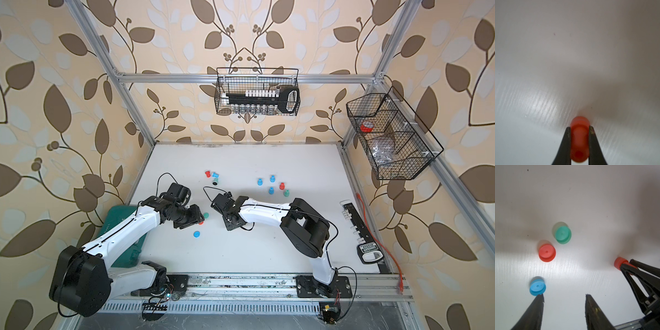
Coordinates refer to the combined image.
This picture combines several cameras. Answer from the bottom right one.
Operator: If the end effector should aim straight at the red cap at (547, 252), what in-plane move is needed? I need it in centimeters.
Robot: 2.7 to the left, 1.5 up
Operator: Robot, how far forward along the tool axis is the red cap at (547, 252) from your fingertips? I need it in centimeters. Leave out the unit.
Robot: 6.2
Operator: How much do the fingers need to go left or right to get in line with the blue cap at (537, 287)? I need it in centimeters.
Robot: 4.4 to the left
